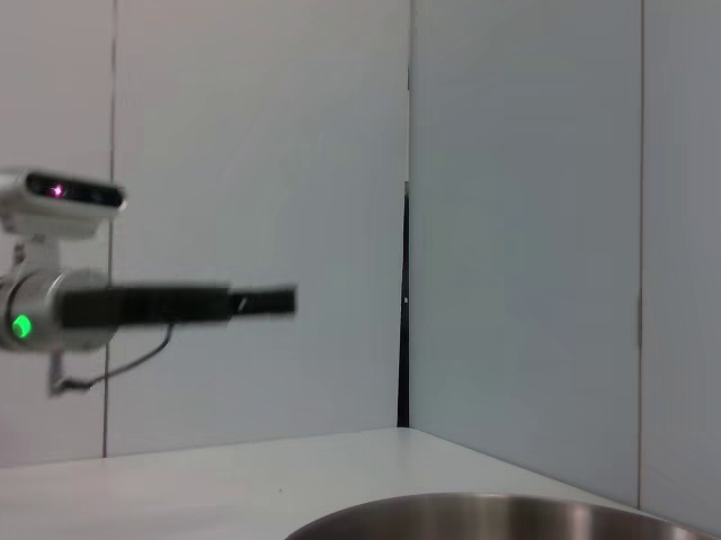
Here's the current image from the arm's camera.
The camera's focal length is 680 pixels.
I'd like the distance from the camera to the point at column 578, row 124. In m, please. 0.729m
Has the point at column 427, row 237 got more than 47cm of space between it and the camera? Yes
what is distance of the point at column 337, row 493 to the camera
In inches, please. 27.1in
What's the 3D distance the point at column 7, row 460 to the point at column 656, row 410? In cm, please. 67.8cm
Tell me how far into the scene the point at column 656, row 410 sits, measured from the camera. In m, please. 0.644m
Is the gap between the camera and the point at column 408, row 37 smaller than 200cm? Yes
